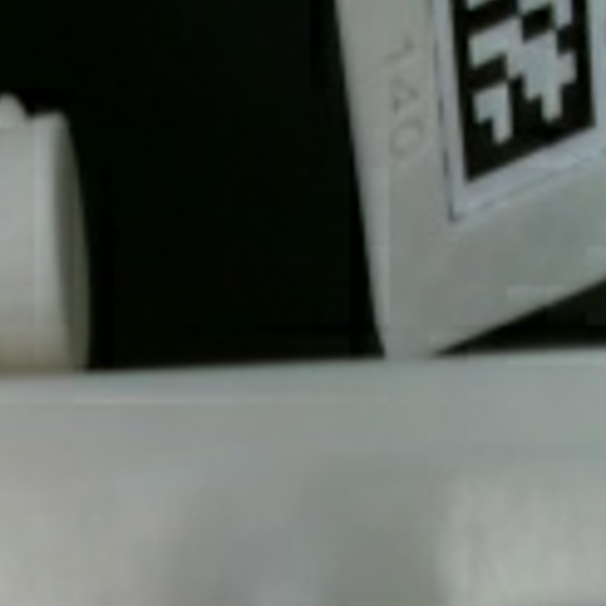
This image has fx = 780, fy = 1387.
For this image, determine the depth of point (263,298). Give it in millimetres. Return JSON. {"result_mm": 136}
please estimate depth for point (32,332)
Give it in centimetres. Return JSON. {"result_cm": 9.5}
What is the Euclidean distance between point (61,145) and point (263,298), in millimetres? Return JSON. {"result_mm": 44}
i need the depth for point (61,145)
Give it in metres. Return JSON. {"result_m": 0.101}
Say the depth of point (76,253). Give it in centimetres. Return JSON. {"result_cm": 10.6}
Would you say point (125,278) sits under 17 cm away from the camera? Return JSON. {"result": true}
